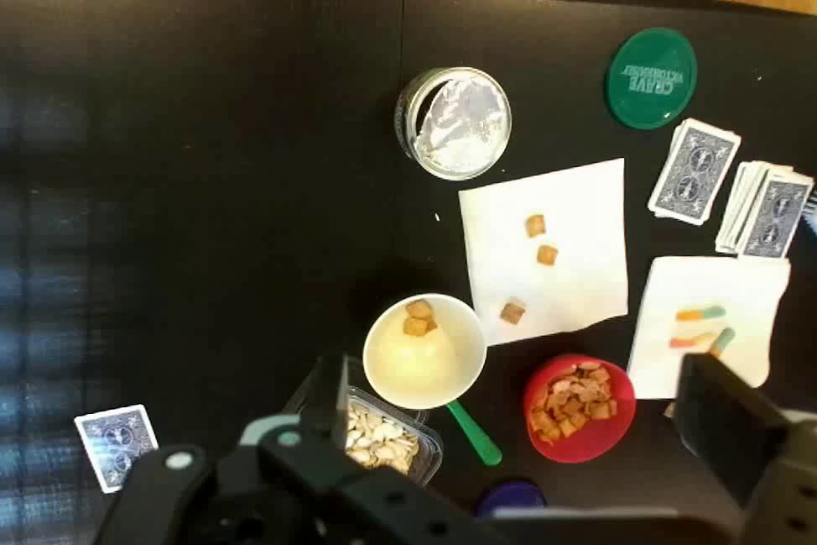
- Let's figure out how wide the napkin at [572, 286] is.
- 0.164 m
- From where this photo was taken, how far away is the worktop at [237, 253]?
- 0.561 m
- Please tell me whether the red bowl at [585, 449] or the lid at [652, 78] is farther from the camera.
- The red bowl
